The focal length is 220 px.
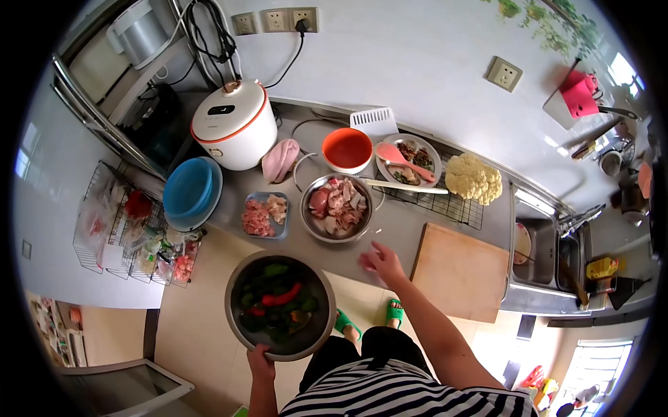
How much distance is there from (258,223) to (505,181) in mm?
960

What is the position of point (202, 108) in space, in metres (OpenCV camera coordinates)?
(-0.419, -0.309, 0.496)

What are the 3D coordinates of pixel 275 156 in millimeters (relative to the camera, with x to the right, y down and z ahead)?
(-203, -167, 634)

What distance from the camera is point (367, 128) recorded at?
67.1cm

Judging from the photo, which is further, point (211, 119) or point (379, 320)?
point (379, 320)

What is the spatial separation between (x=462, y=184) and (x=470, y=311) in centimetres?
39.5

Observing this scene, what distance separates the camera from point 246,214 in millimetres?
606

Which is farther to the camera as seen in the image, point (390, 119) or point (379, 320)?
point (379, 320)

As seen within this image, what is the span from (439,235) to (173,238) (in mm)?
1342

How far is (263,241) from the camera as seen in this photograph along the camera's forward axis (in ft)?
2.02

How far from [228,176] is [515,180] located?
1166mm

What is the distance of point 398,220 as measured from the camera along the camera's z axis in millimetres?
733

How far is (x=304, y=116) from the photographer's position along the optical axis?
0.80 m

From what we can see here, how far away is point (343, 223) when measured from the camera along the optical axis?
0.61 m

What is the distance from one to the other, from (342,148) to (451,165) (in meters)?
0.35

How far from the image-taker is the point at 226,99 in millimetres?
496

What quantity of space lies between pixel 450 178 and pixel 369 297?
96.3 centimetres

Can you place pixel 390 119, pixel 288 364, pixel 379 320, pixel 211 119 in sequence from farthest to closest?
1. pixel 379 320
2. pixel 288 364
3. pixel 390 119
4. pixel 211 119

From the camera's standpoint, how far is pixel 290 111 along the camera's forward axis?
31.96 inches

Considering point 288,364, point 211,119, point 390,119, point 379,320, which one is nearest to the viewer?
point 211,119

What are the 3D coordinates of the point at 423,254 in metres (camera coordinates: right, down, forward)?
(0.247, 0.132, 0.592)

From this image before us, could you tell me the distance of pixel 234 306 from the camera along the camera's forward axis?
1.506ft
